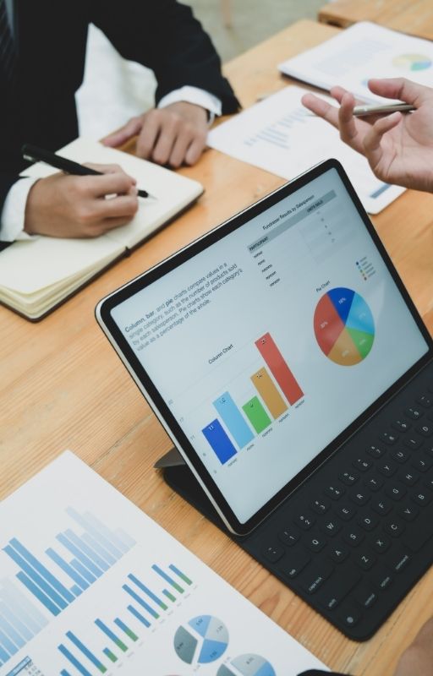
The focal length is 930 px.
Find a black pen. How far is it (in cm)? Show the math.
Position in the image: (62, 164)
Edge pixels: (21, 149), (155, 198)
Span in the image = sqrt((155 - 21)^2 + (198 - 149)^2) = 143 px
Actual span ≈ 12.4 cm
Distance from the camera = focal length * actual span / span in the image = 930 * 12.4 / 143 = 80.6 cm
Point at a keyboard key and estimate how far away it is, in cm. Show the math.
Position in the image: (338, 588)
Edge pixels: (321, 605), (358, 570)
Span in the image = sqrt((358 - 321)^2 + (605 - 570)^2) = 51 px
Actual span ≈ 3.1 cm
Distance from the camera = focal length * actual span / span in the image = 930 * 3.1 / 51 = 56.5 cm
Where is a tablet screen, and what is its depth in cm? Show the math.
Position in the image: (273, 338)
Edge pixels: (200, 457), (354, 206)
Span in the image = sqrt((354 - 200)^2 + (457 - 206)^2) = 294 px
Actual span ≈ 19.9 cm
Distance from the camera = focal length * actual span / span in the image = 930 * 19.9 / 294 = 62.9 cm
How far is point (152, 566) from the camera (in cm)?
60.0
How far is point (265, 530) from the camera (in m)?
0.606
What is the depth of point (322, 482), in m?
0.624
